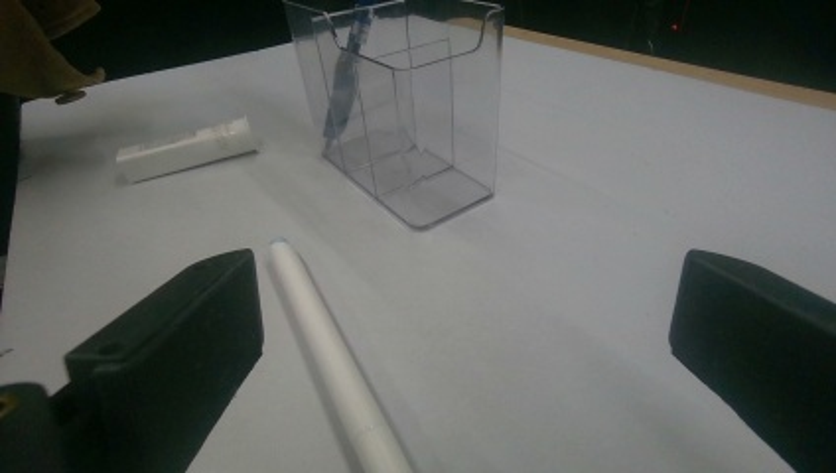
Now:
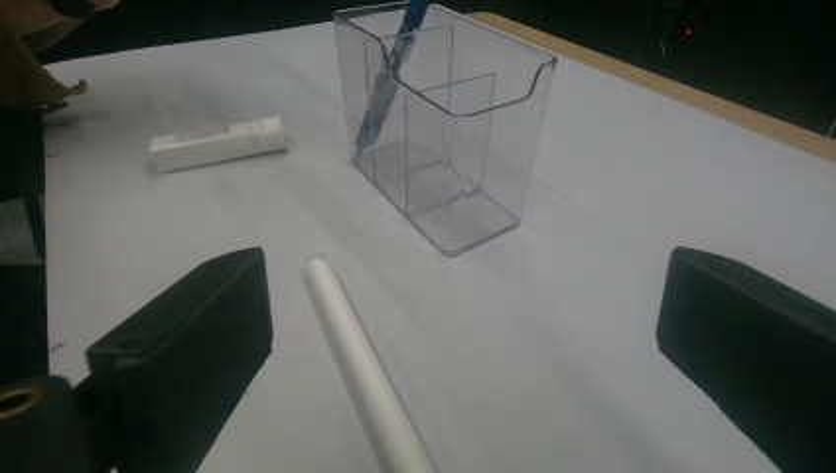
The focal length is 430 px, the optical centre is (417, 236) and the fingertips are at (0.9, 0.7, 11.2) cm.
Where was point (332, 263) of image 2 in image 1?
[295, 246]
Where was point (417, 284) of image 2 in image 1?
[386, 262]
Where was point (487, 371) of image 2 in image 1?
[461, 340]
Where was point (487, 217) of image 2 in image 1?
[459, 190]
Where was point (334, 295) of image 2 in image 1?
[295, 275]
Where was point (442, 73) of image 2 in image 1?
[399, 45]
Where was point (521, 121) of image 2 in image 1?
[476, 79]
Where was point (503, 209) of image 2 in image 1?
[475, 181]
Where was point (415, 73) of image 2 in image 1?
[371, 48]
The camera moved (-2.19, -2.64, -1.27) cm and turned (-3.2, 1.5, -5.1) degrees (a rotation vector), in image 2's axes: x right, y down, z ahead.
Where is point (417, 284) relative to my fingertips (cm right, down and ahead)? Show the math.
Same point in image 1: (386, 262)
Lens distortion: small
With the camera's turn undone = (386, 262) rotated by (3.2, -1.5, 5.1) degrees = (374, 235)
Parallax in y = 235 - 284 = -49 px
Pixels from centre = 235 - 236 = -1 px
Depth = (focal length * move down - pixels from centre * move ahead) / parallax = (430 * (-2.64) - (-1) * (-1.27)) / (-49) = (-1135.2 - 1.27) / (-49) = -1136.47 / (-49) = 23.2 cm
Right of the camera = (x - centre x) * depth / focal length = (417 - 417) * 23.2 / 430 = 0.0 cm
Down from the camera = (y - centre y) * depth / focal length = (284 - 236) * 23.2 / 430 = 2.6 cm
Offset = (right, down, depth) - fingertips = (0.0, 2.6, 23.2) - (0.9, 0.7, 11.2) = (-0.9, 1.9, 12.0) cm
Between the fingers? no
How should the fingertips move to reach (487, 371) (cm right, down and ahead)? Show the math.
Same point in image 1: (461, 340)
Lens distortion: small
With the camera's turn undone = (461, 340) rotated by (3.2, -1.5, 5.1) degrees = (441, 318)
Parallax in y = 318 - 371 = -53 px
Pixels from centre = 318 - 236 = 82 px
Depth = (focal length * move down - pixels from centre * move ahead) / parallax = (430 * (-2.64) - 82 * (-1.27)) / (-53) = (-1135.2 - (-104.14)) / (-53) = -1031.06 / (-53) = 19.5 cm
Right of the camera = (x - centre x) * depth / focal length = (487 - 417) * 19.5 / 430 = 3.2 cm
Down from the camera = (y - centre y) * depth / focal length = (371 - 236) * 19.5 / 430 = 6.1 cm
Offset = (right, down, depth) - fingertips = (3.2, 6.1, 19.5) - (0.9, 0.7, 11.2) = (2.3, 5.4, 8.3) cm
Between the fingers? no
